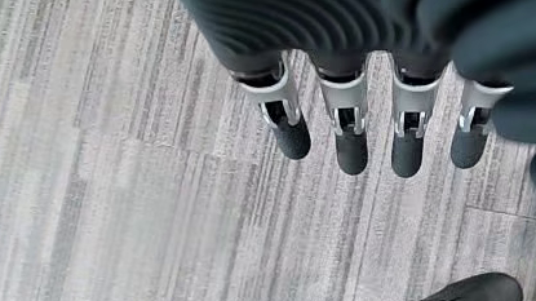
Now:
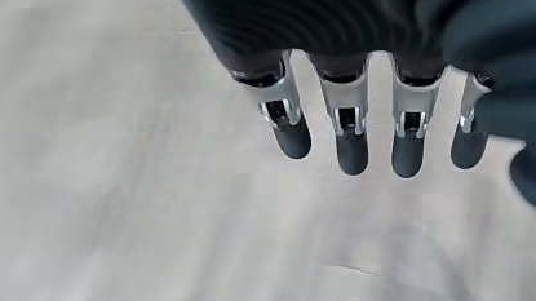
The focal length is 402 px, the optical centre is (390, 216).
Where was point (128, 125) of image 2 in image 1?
[307, 85]
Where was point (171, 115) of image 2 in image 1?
hidden
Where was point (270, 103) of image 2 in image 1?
on the gripper
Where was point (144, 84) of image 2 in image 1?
hidden
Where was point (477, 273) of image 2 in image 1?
out of view
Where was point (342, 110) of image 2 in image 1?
on the gripper
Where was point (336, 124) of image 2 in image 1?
on the gripper
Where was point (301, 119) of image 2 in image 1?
on the gripper
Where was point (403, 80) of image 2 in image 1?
on the gripper
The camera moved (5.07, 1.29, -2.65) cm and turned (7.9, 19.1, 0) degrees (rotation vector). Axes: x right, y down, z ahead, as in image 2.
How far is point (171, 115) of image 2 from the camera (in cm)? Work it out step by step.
Same point in image 1: hidden, so can't triangulate
Depth by eye ≈ 53.3 cm
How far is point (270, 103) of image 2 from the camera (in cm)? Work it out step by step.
Same point in image 1: it moves with the camera, so can't triangulate
Depth by eye ≈ 14.4 cm
